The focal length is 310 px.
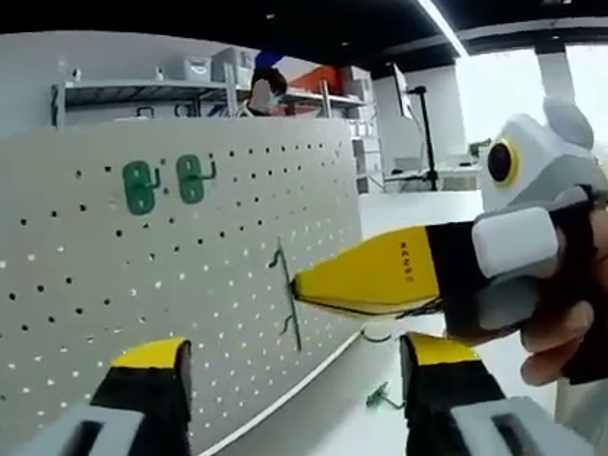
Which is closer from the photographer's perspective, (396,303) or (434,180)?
(396,303)

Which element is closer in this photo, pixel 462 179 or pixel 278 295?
pixel 278 295

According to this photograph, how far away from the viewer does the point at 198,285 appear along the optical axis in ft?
0.914

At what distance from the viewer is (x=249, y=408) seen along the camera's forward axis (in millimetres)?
337

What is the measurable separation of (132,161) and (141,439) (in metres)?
0.219

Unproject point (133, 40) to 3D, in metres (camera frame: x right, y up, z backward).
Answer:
(-1.638, 1.761, -2.226)

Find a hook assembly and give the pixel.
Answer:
(287, 278)

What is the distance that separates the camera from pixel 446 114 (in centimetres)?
482.0

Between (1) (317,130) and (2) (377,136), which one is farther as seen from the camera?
(2) (377,136)

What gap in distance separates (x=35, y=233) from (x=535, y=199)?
0.313m

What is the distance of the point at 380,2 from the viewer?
2.950 meters

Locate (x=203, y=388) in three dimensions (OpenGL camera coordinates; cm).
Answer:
(-10.3, -17.2, -28.5)

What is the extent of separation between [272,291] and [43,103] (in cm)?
266.8

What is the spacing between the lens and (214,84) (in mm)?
2484

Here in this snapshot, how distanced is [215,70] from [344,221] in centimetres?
271.0

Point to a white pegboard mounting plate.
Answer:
[41, 263]

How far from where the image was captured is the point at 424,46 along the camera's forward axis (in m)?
4.204

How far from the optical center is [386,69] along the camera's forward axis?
15.957ft

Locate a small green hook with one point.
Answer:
(377,395)

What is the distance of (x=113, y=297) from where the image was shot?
213mm
